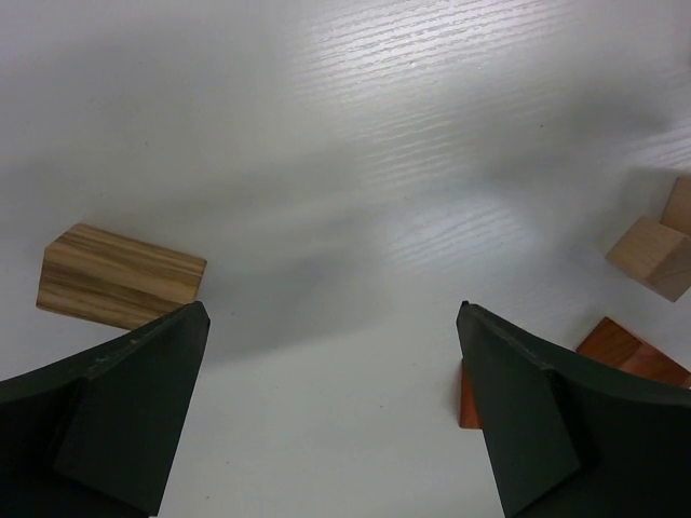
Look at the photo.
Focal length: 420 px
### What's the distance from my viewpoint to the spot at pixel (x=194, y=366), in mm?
136 millimeters

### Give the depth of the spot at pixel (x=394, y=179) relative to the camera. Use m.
0.20 meters

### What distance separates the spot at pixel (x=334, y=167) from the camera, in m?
0.20 meters

